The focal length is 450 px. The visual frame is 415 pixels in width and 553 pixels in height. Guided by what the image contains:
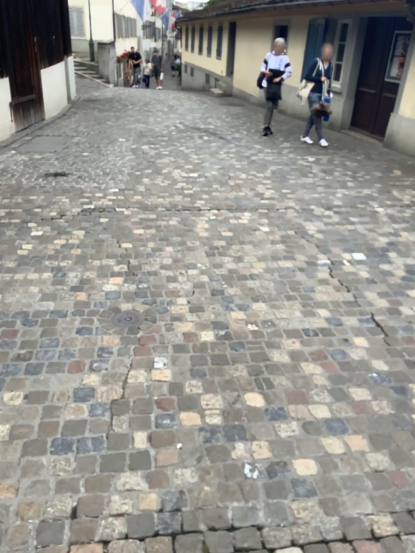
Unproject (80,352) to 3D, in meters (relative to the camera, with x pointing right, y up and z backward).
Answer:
(-0.66, -0.43, -2.37)

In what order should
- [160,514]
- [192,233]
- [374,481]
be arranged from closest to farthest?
[160,514]
[374,481]
[192,233]

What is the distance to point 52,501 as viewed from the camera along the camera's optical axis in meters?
1.57

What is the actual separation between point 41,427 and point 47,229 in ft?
7.58

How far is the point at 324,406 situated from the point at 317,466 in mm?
369

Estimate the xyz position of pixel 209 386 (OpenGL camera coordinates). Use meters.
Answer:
(0.01, -0.56, -2.19)

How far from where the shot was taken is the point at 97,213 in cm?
423

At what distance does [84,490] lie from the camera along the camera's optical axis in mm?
1621

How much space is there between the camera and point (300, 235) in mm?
4008

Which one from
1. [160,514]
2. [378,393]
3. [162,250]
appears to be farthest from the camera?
[162,250]

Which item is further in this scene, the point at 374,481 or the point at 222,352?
the point at 222,352

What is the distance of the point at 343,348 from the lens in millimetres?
2551

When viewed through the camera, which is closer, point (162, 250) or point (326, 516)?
point (326, 516)

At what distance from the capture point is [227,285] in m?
3.11

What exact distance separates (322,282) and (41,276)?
1960mm

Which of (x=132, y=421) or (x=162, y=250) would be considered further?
(x=162, y=250)

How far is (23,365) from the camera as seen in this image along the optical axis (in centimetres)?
224

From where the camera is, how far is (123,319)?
266 cm

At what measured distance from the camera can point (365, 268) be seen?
3.48 meters

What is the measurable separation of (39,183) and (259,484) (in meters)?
4.23

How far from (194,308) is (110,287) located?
607mm

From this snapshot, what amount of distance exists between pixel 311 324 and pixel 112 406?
4.30 feet

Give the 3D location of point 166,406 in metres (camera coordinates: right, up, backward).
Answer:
(-0.18, -0.62, -2.05)
